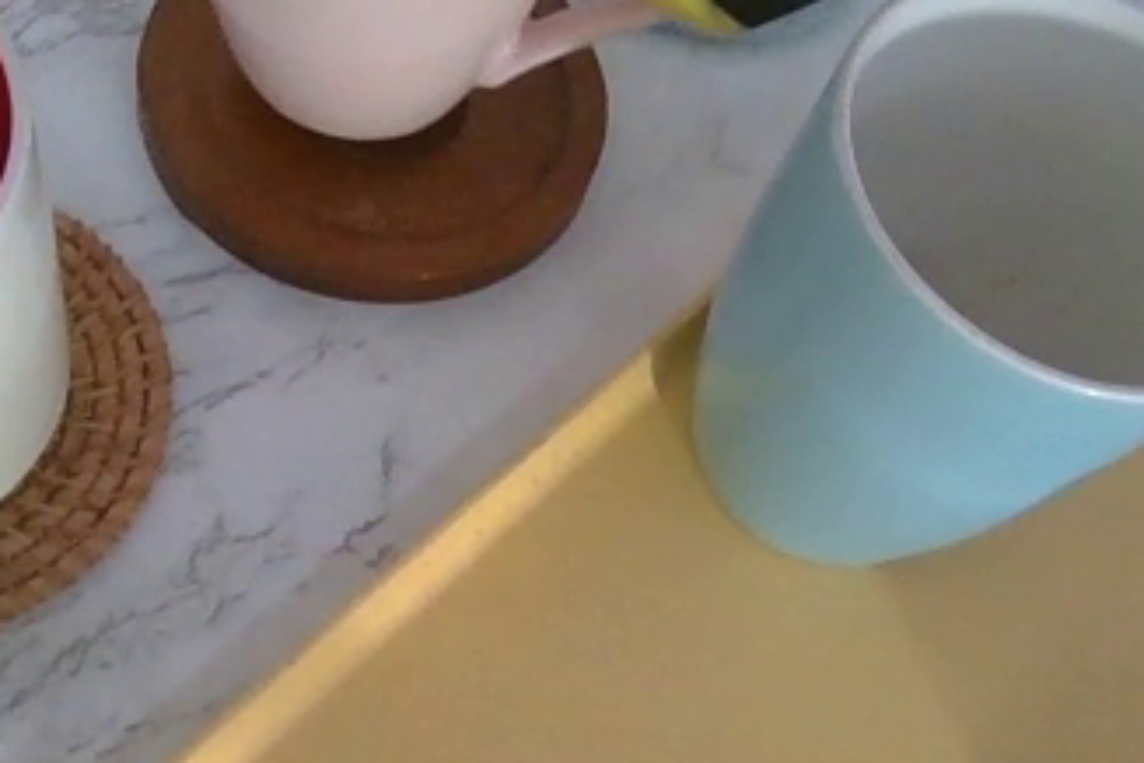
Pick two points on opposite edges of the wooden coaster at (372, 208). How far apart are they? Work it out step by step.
Physical size ≈ 10.2 cm
Opposite edges: (137, 102), (581, 200)
Size in pixels = √((581 - 137)² + (200 - 102)²) = 455 px
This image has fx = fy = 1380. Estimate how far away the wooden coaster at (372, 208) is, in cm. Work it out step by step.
Depth = focal length × physical size / size in pixels = 1380 × 10.2 / 455 = 30.9 cm
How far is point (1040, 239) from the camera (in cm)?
26.8
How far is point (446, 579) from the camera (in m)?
0.281
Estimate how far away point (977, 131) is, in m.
0.256
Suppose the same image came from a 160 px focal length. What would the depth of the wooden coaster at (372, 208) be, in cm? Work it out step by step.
Depth = focal length × physical size / size in pixels = 160 × 10.2 / 455 = 3.6 cm
